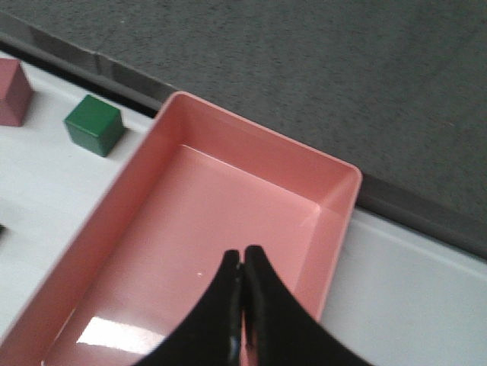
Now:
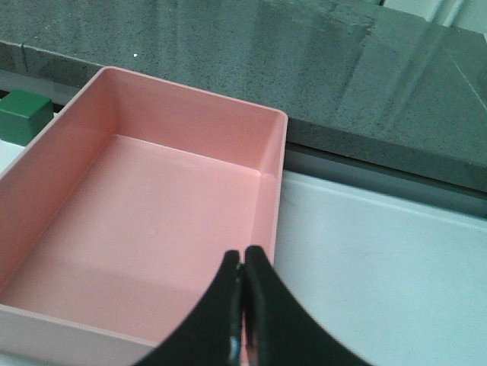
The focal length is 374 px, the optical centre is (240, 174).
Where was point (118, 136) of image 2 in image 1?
[184, 146]
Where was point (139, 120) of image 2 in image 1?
[206, 139]
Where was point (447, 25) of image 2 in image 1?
out of view
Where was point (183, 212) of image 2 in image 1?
hidden
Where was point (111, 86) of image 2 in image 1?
[182, 108]
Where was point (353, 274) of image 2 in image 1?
[391, 347]
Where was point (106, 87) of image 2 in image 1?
[175, 112]
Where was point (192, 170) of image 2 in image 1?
[251, 198]
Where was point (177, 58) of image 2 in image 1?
[255, 71]
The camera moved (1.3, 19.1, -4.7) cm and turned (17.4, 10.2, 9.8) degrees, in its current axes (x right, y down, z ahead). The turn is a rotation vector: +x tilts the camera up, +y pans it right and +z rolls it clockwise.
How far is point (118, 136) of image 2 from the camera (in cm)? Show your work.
Same point in image 1: (184, 146)
Lens distortion: small
Without the rotation = (184, 146) rotated by (-17.4, -10.2, -9.8) degrees = (116, 279)
Disparity in y = 279 - 136 = 143 px
Pixels from centre = 279 - 174 = 105 px
Depth = (focal length * move down - pixels from centre * move ahead) / disparity = (374 * 19.1 - 105 * (-4.7)) / 143 = (7143.4 - (-493.5)) / 143 = 7636.9 / 143 = 53.4 cm
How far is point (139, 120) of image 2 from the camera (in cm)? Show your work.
Same point in image 1: (206, 139)
Lens distortion: small
Without the rotation = (206, 139) rotated by (-17.4, -10.2, -9.8) degrees = (140, 267)
Disparity in y = 267 - 120 = 147 px
Pixels from centre = 267 - 174 = 93 px
Depth = (focal length * move down - pixels from centre * move ahead) / disparity = (374 * 19.1 - 93 * (-4.7)) / 147 = (7143.4 - (-437.1)) / 147 = 7580.5 / 147 = 51.6 cm
